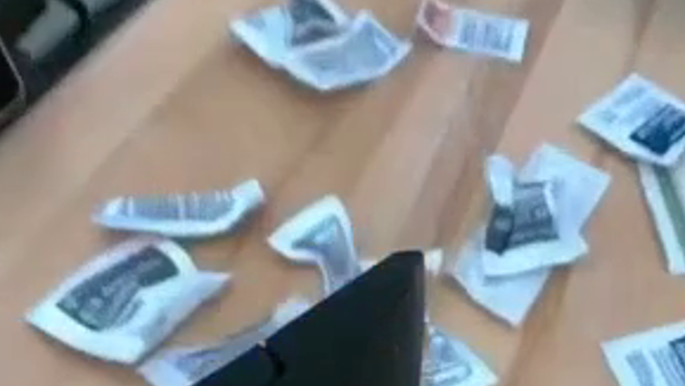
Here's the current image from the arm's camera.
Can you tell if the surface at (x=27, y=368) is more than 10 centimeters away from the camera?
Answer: Yes.
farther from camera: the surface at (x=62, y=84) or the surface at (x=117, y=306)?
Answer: surface at (x=62, y=84)
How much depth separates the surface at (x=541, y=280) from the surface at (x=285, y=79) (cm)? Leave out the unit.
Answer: 7.0
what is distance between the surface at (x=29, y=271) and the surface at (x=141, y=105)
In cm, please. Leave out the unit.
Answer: 8.5
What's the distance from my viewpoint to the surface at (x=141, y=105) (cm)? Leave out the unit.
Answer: 34.8
